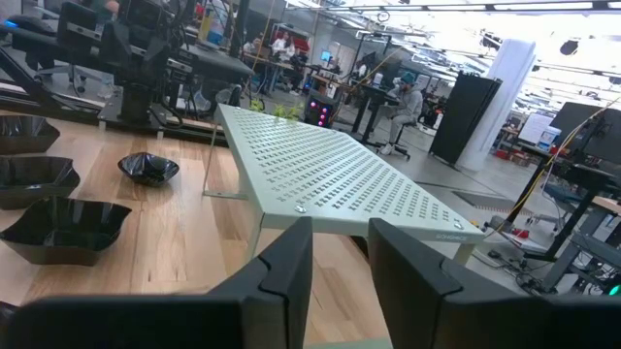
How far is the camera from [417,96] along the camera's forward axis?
437.8 cm

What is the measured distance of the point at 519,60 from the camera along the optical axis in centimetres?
443.9

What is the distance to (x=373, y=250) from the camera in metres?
0.098

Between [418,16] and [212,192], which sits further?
[418,16]

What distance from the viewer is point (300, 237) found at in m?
0.088

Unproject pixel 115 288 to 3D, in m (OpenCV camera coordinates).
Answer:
(-0.187, 0.104, 0.299)

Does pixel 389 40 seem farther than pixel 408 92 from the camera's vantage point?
Yes

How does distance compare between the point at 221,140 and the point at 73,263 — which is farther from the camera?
the point at 221,140

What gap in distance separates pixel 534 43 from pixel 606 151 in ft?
8.329

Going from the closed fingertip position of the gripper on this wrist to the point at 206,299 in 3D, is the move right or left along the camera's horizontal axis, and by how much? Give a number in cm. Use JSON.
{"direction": "left", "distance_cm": 2.2}

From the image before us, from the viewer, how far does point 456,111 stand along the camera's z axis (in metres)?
4.915

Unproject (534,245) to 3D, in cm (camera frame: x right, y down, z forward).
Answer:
(237.9, 70.3, 333.1)

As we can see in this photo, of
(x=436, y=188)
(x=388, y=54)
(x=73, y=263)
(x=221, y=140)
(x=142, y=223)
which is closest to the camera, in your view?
(x=73, y=263)

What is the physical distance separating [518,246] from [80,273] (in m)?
3.814

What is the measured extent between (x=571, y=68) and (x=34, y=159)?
234.47 inches

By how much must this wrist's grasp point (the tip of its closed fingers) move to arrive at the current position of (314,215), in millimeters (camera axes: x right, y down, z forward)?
(-8, 7, 115)

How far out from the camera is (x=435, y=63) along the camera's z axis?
5.017m

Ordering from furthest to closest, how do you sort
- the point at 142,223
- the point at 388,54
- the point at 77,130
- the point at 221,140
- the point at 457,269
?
the point at 388,54 → the point at 221,140 → the point at 77,130 → the point at 142,223 → the point at 457,269

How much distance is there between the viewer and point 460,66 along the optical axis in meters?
4.999

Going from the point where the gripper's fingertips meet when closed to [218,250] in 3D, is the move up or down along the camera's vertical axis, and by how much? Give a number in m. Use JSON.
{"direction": "down", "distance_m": 0.071}

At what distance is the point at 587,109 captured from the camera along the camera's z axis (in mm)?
2772

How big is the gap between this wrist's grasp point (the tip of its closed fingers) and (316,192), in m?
0.157

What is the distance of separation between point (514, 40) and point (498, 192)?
2.202 metres

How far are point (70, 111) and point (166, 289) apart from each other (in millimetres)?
512

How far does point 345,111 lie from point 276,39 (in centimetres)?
146.0

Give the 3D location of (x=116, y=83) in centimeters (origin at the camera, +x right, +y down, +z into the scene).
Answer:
(-38.3, -19.0, 61.8)

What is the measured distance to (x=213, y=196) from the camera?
522 millimetres
